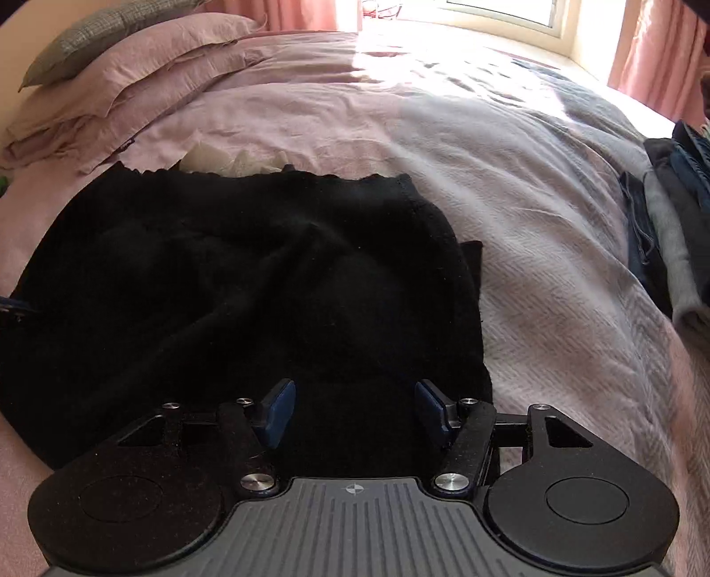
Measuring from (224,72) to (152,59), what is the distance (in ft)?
0.639

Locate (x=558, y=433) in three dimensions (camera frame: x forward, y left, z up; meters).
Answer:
(0.075, -0.057, -0.035)

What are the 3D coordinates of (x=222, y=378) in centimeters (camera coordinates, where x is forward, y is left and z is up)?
(16.8, 7.3, -3.9)

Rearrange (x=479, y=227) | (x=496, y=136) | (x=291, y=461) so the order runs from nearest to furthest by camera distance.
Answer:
(x=291, y=461)
(x=479, y=227)
(x=496, y=136)

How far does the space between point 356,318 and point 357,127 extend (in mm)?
271

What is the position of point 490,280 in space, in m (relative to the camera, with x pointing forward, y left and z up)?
(0.206, -0.089, 0.018)

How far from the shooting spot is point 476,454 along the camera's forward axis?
67 millimetres

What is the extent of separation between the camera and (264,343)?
179 millimetres

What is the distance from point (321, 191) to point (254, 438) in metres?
0.209

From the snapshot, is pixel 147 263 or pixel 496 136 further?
pixel 496 136

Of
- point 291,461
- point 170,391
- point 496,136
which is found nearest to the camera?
point 291,461

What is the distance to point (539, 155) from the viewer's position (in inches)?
11.82

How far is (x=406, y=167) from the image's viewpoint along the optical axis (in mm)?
280

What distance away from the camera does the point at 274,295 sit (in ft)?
0.650

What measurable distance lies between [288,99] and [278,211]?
11.56 inches

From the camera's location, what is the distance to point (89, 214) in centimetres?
24.3

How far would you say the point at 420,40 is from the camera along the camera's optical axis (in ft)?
2.105

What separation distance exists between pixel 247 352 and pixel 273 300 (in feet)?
0.122

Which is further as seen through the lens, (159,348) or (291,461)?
(159,348)

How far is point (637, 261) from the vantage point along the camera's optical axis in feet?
0.724

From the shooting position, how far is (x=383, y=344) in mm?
173

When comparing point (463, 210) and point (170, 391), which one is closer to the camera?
point (170, 391)

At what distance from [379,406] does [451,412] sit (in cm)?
6.2
